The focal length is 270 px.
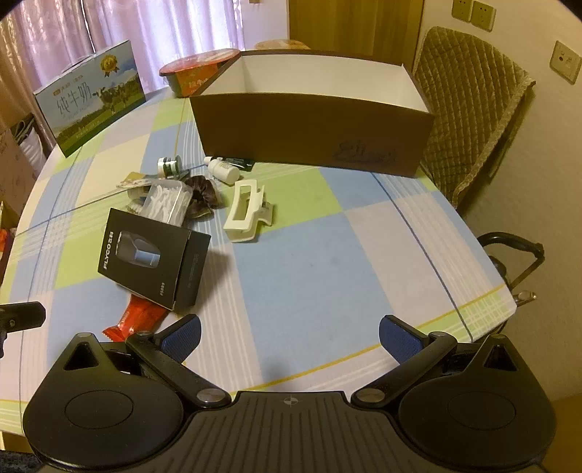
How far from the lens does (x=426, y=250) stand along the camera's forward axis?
0.997ft

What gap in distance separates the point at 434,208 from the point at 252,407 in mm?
372

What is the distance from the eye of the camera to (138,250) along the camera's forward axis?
247mm

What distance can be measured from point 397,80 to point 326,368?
534 millimetres

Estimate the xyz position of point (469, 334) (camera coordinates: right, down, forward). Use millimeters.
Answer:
(195, 90, 239)

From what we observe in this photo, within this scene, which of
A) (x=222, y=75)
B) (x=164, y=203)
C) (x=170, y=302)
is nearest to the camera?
(x=170, y=302)

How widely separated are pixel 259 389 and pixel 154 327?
132mm

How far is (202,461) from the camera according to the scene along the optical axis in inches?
1.41

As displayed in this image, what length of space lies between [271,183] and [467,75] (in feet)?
2.28

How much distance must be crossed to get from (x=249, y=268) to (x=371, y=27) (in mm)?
880

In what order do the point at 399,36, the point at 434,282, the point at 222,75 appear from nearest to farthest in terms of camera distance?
the point at 434,282, the point at 222,75, the point at 399,36

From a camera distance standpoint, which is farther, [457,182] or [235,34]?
[235,34]

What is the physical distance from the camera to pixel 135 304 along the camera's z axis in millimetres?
250

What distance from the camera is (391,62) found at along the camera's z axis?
1.360 feet

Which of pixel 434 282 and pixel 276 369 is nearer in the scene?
pixel 276 369

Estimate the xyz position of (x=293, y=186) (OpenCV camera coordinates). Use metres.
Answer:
(0.005, -0.092, 0.375)

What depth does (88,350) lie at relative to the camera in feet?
0.22

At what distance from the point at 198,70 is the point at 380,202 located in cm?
50.8

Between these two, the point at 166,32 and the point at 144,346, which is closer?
the point at 144,346

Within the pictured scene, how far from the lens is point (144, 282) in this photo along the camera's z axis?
0.24 m

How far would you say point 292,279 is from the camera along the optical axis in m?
0.29

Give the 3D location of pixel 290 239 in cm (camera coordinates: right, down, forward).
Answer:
(0.0, -1.4, 32.2)

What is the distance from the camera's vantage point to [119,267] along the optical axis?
25.2 centimetres
